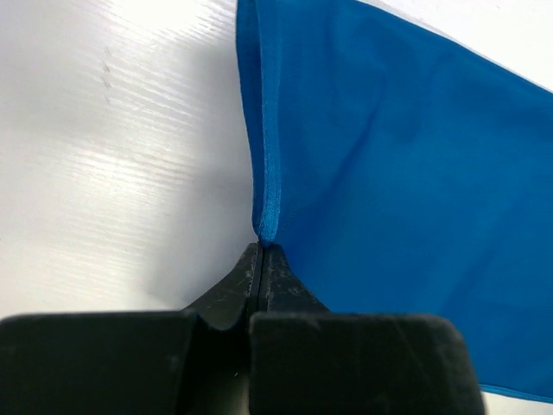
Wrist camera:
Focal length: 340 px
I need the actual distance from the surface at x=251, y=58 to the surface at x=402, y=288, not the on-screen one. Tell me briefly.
Looks like 7.4 inches.
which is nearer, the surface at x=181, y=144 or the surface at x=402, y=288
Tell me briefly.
The surface at x=181, y=144 is closest.
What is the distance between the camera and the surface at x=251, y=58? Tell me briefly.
Maybe 7.1 inches.
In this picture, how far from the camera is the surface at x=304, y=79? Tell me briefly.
7.5 inches.
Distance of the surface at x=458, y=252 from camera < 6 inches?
No
